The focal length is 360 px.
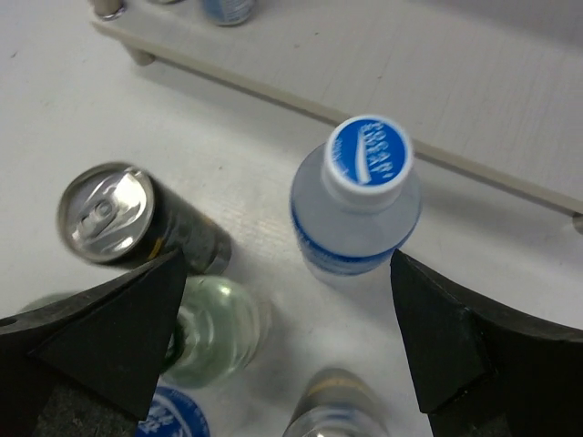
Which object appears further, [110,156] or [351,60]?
[110,156]

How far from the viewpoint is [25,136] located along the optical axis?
36.7cm

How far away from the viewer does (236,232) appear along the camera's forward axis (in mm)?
329

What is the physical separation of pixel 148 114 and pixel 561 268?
41.1 centimetres

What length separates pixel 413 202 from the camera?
15.1 cm

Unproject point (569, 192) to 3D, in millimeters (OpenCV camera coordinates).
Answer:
(194, -17, 254)

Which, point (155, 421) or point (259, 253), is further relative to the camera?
point (259, 253)

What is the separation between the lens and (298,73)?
292 mm

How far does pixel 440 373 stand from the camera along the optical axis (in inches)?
3.72

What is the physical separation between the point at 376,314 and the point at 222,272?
138 mm

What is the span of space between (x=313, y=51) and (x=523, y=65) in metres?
0.17

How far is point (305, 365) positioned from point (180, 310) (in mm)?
171

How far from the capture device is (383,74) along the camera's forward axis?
285mm

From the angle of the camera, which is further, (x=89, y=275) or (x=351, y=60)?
(x=89, y=275)

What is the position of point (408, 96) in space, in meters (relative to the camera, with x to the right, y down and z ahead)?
(0.086, -0.094, 0.279)

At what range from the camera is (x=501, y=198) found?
1.053 feet

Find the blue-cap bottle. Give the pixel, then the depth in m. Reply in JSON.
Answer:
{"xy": [358, 196], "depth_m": 0.119}

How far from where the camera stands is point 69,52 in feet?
1.27
